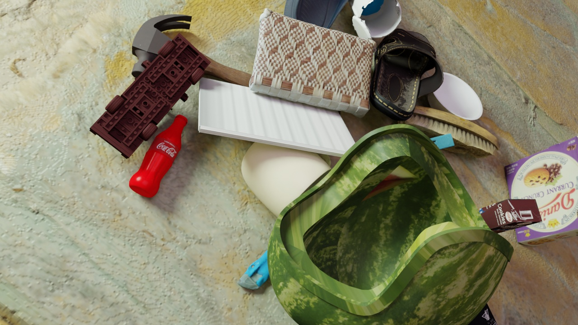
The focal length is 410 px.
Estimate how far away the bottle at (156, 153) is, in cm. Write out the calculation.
Edges: (181, 115), (139, 194)
True size ≈ 11.8 cm
Apparent size = √((181 − 139)² + (194 − 115)²) = 89 px
Depth = focal length × true size / apparent size = 410 × 11.8 / 89 = 54.4 cm
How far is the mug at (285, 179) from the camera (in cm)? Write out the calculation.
Edges: (261, 203), (317, 154)
True size ≈ 10.1 cm
Apparent size = √((317 − 261)² + (203 − 154)²) = 74 px
Depth = focal length × true size / apparent size = 410 × 10.1 / 74 = 56.0 cm
